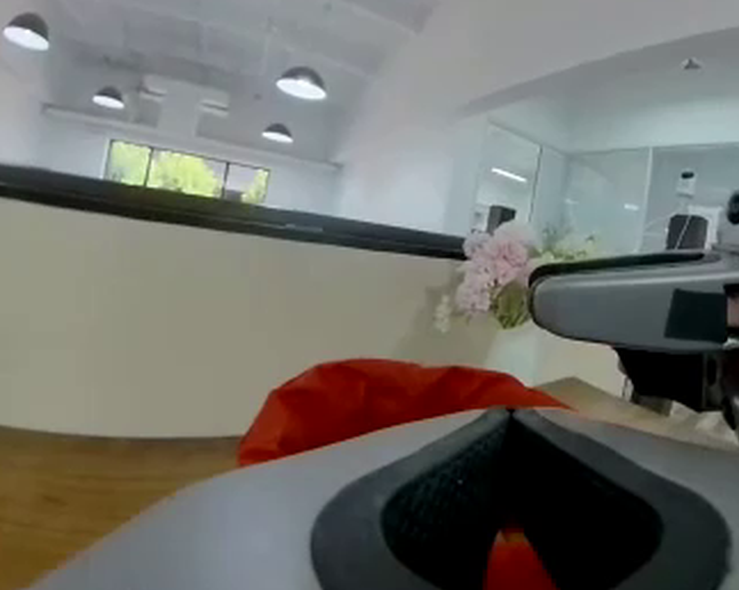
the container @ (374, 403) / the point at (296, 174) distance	6.16 m
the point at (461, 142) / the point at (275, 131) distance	3.76 m
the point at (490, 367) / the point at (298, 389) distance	0.33 m
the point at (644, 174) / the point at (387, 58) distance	3.73 m
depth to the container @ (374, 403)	0.25 m
